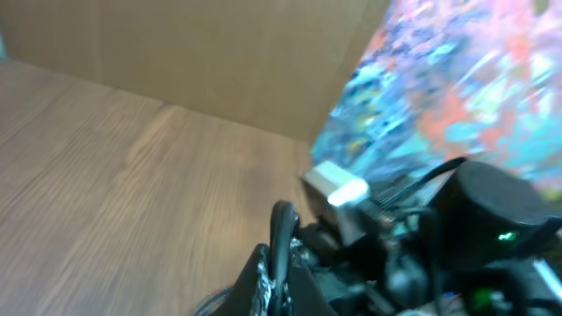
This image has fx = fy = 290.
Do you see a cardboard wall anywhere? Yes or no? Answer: yes
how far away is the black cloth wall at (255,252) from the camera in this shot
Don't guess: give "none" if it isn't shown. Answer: none
